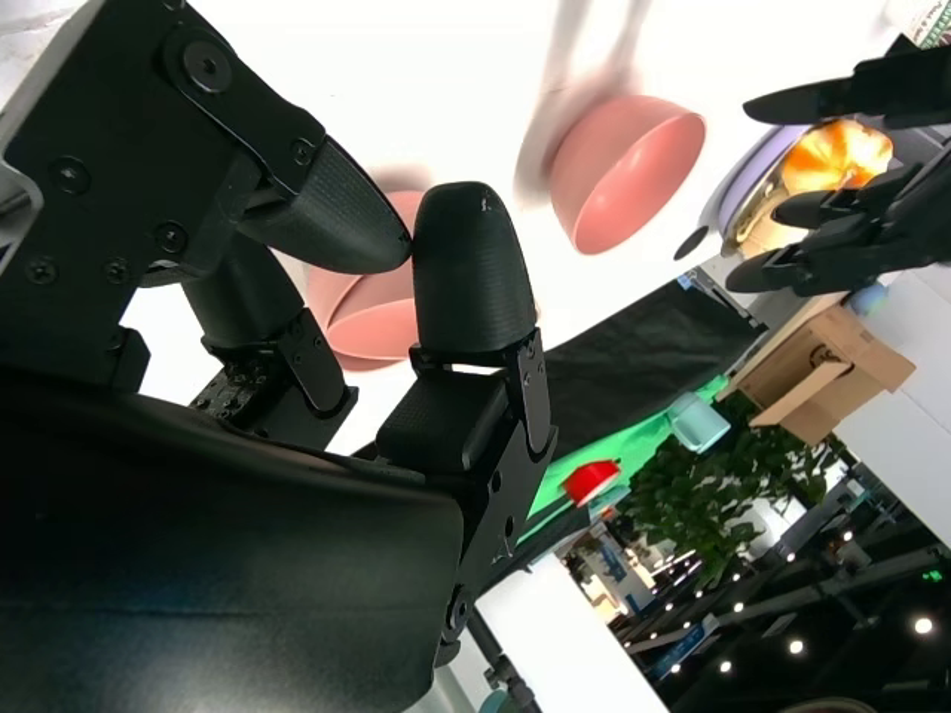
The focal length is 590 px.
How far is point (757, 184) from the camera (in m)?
0.62
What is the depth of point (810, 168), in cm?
60.8
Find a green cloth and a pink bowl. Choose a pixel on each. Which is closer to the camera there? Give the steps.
Green cloth: at (635, 444), depth: about 108.7 cm
Pink bowl: at (621, 192), depth: about 43.9 cm
Depths: 43.9 < 108.7
Closer: pink bowl
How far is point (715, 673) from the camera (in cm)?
487.9
